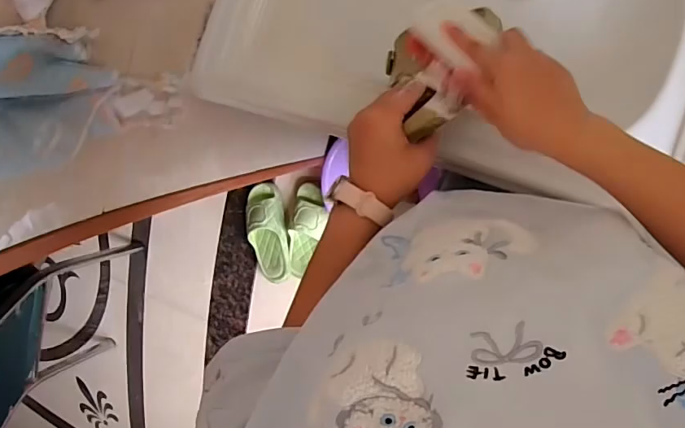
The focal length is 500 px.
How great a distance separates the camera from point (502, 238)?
31.9cm

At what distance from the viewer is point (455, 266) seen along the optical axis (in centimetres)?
28.6

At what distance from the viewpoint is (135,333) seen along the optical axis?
5.544 ft

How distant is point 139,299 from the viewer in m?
1.652

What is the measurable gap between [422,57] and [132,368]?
172.7cm

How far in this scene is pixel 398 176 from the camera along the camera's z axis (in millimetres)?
413

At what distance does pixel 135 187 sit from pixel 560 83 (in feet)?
1.548

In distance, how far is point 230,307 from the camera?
1534 millimetres

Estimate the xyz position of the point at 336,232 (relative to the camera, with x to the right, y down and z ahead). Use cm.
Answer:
(-0.5, 1.5, 40.9)

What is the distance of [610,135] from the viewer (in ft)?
1.077

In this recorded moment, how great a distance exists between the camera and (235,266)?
59.47 inches

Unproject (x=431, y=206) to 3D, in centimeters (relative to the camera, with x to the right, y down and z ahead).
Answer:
(7.4, -0.6, 41.3)

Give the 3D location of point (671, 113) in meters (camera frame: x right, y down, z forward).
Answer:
(0.354, -0.121, 0.456)

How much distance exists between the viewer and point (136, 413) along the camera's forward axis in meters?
1.755
